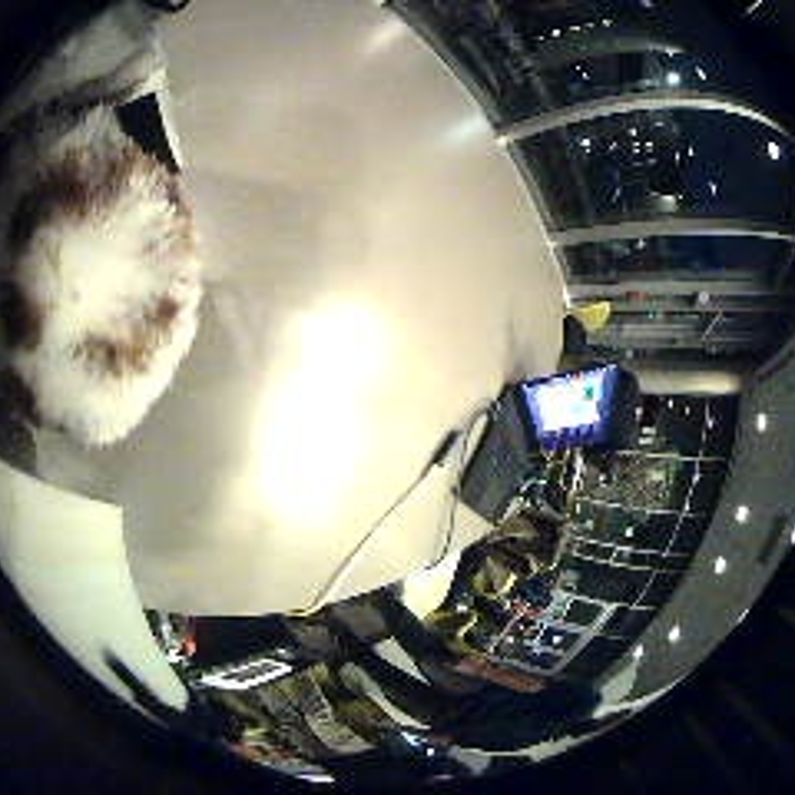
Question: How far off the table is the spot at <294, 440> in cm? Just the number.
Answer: 0.0

